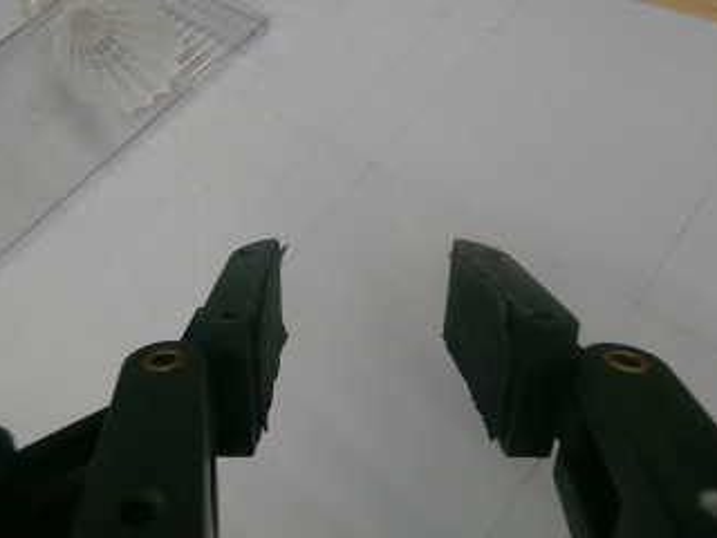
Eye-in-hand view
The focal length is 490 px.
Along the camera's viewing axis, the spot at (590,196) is twenty-one centimetres out.
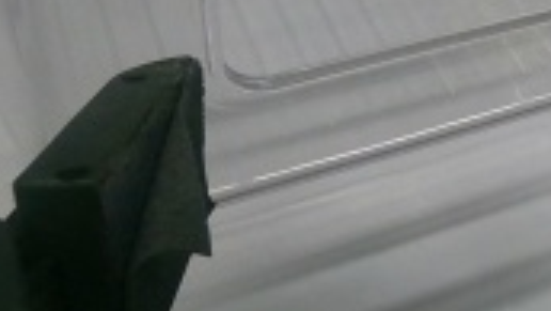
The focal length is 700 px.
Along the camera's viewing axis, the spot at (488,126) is seventeen centimetres out.
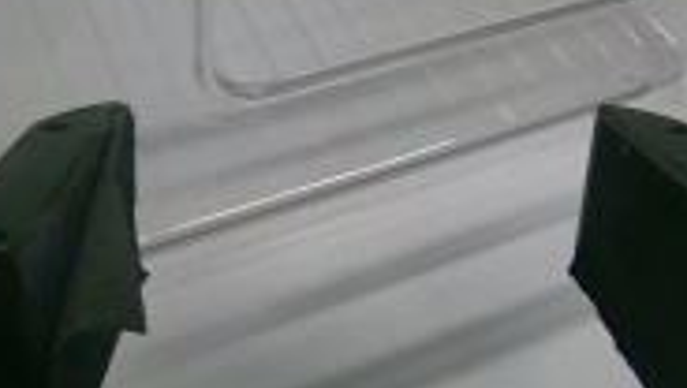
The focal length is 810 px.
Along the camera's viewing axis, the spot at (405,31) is nineteen centimetres out.
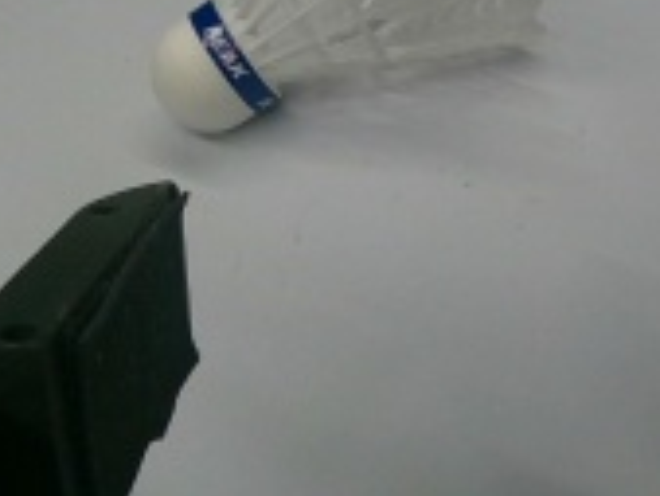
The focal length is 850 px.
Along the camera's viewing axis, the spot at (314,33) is seventeen centimetres out.
